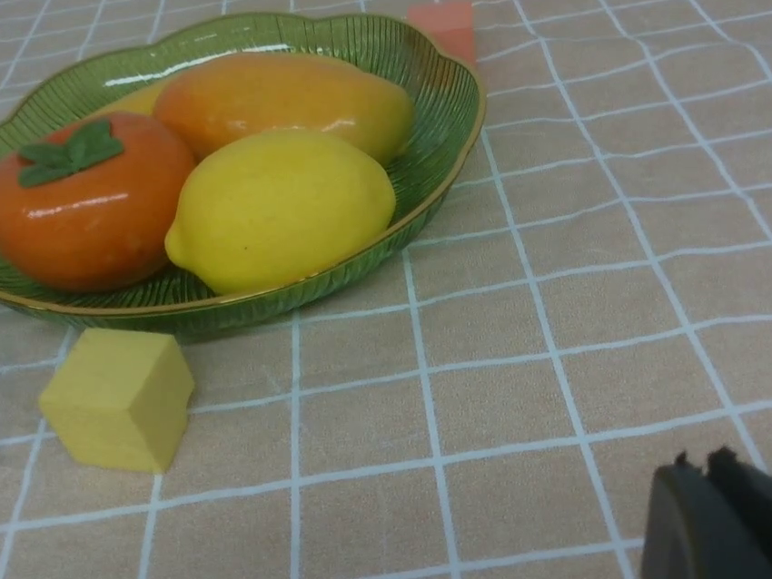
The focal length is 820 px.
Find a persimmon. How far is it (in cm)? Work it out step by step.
Pixel: (83, 204)
Edges: (61, 130), (129, 283)
Size in pixels = √((129 - 61)² + (283 - 130)²) = 167 px
Real size ≈ 6.8 cm
Depth = focal length × real size / size in pixels = 820 × 6.8 / 167 = 33.4 cm
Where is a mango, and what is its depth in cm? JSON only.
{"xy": [291, 99], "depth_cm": 34.2}
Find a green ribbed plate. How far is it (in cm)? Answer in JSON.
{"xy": [445, 103], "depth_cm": 37.8}
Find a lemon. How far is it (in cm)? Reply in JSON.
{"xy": [281, 210], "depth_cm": 28.4}
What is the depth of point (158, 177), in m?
0.312
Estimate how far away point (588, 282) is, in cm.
31.4
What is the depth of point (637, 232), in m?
0.331
